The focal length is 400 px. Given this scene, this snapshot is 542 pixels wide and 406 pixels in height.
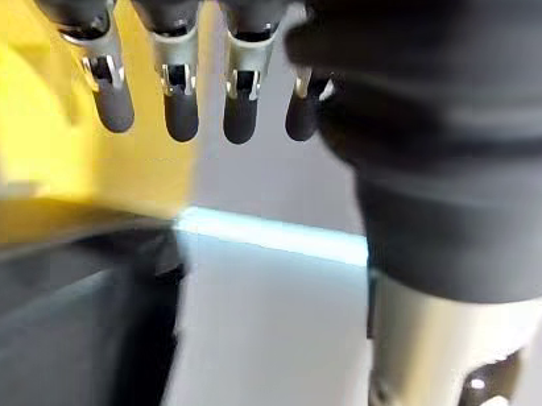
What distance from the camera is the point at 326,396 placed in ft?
2.15

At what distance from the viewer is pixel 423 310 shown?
65mm

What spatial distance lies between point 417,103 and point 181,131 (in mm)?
106

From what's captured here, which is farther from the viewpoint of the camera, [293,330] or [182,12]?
[293,330]

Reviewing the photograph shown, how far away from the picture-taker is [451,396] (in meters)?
0.07

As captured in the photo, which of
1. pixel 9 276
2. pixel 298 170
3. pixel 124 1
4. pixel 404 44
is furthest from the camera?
pixel 298 170

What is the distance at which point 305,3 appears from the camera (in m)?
0.06

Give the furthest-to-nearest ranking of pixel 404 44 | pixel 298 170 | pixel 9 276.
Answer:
pixel 298 170 → pixel 9 276 → pixel 404 44

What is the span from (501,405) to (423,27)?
0.06 meters

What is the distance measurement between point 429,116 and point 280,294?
1.941 feet

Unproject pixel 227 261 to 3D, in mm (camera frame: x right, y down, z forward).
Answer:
(-68, 92, 611)

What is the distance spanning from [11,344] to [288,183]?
45.5cm

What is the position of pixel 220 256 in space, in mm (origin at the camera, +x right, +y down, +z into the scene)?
(-78, 84, 609)

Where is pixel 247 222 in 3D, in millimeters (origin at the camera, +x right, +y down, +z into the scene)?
(-36, 30, 601)

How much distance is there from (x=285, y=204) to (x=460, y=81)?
0.55 m

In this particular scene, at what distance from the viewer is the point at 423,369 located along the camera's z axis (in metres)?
0.07

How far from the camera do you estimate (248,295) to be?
0.62m

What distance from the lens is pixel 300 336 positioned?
63.6cm

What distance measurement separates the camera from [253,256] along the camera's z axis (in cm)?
61.1

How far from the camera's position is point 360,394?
656 millimetres

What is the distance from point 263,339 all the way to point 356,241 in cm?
21.7

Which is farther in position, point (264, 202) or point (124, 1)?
point (264, 202)
